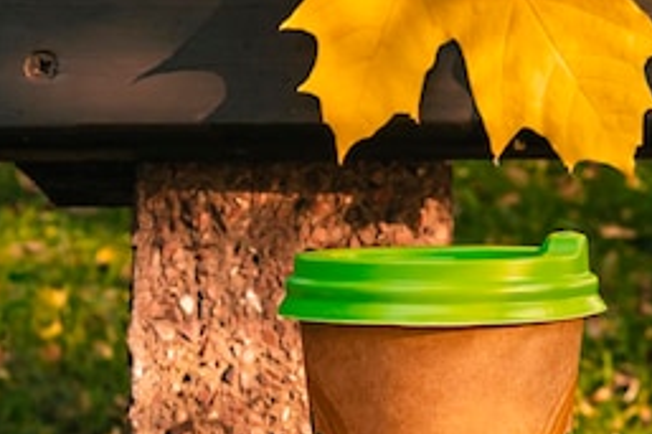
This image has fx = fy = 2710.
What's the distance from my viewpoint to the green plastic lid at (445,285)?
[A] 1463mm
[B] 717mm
[B]
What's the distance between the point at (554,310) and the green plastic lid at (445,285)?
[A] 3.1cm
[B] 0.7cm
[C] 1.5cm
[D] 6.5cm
[A]
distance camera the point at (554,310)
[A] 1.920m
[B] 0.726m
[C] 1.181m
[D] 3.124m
[B]
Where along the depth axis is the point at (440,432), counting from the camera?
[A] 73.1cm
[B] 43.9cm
[A]
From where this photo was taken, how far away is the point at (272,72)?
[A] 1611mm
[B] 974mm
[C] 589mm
[B]
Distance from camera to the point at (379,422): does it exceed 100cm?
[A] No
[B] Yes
[A]
